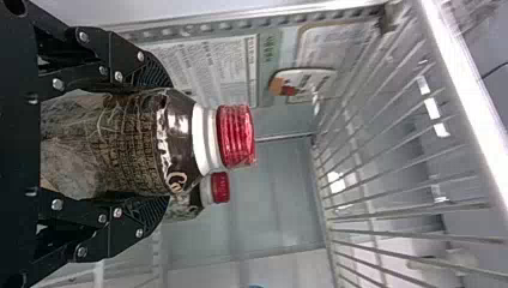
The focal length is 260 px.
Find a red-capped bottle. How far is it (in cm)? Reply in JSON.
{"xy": [140, 142], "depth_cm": 12.5}
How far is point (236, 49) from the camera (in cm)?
22.2
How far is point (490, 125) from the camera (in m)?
0.125
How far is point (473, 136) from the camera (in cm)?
12.5
